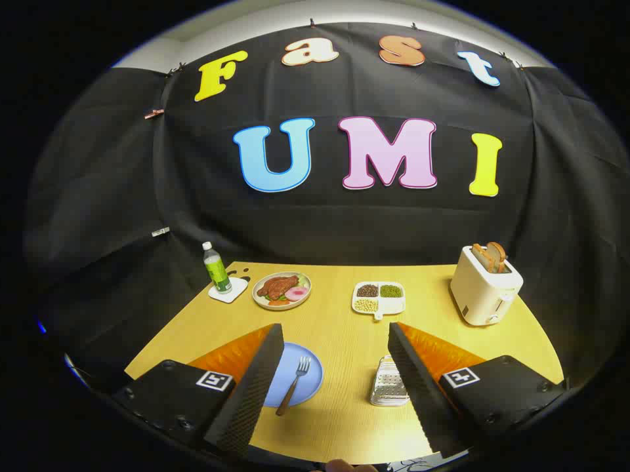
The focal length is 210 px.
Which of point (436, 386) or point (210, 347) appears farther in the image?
point (210, 347)

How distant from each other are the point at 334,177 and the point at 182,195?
0.774m

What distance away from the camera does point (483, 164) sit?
2.014ft

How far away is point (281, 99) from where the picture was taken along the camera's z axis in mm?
688

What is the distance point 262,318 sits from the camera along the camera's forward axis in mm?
582

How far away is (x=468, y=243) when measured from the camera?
747 mm

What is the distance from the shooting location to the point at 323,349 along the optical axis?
0.442m

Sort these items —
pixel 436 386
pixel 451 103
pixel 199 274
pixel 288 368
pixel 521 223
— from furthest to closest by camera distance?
pixel 199 274 > pixel 521 223 > pixel 451 103 > pixel 288 368 > pixel 436 386

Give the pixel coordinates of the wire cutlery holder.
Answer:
(389,383)

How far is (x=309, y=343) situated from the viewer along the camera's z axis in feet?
1.535

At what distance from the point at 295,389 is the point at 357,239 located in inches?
25.79

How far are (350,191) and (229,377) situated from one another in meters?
0.779

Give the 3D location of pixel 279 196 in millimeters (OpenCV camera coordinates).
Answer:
(-143, -183, 845)

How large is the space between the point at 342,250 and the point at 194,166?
83.0 centimetres

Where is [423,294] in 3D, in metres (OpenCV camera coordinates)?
(0.338, 0.208, 0.590)

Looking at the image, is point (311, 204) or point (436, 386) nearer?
point (436, 386)

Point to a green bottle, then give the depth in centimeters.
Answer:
(216, 267), 69.3 centimeters

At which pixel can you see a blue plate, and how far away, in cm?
(306, 383), 34.0 cm

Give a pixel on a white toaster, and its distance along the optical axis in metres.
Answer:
[485,286], 0.363 metres

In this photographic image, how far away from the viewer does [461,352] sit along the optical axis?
79 millimetres

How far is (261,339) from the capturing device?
0.380 ft
